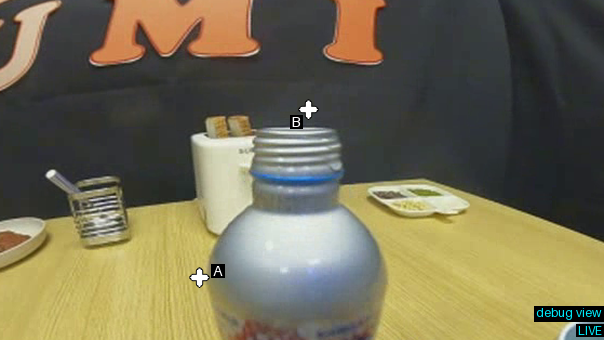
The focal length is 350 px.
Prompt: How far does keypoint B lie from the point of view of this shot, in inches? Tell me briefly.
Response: Approximately 27.1 in.

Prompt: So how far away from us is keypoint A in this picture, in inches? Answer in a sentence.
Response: It's 11.6 in away.

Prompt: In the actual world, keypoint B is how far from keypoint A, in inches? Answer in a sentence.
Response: I'd say 18.7 in.

